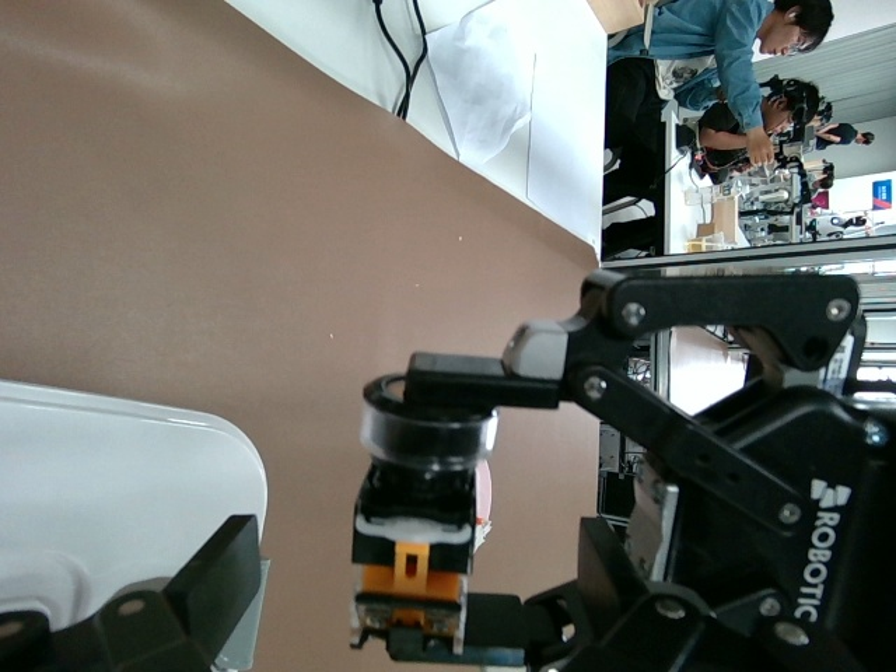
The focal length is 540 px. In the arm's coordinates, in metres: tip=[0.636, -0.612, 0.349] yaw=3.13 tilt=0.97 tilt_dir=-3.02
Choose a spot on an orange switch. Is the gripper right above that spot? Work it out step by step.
Orange switch: pixel (410, 580)
Where the gripper would land: (116, 474)
Error right in the image ≈ -0.017 m (as if seen from straight overhead; perspective puts the point's pixel right of the landing spot)
Error up in the image ≈ -0.001 m
Image right, in the arm's axes = (cos(yaw), sin(yaw)) = (cos(3.13), sin(3.13)) = (-1.000, 0.012)
Image up, in the arm's axes = (-sin(yaw), cos(yaw)) = (-0.012, -1.000)
Move = error right × image right + error up × image up = -0.017 × (-1.000, 0.012) + (-0.001) × (-0.012, -1.000) = (0.017, 0.001) m
Target = tip + move = (0.636, -0.612) + (0.017, 0.001) = (0.653, -0.611) m
Length of the move = √(0.017² + 0.001²) = 0.017 m
Lined up (within 0.02 m)? 0.017 < 0.02, so yes
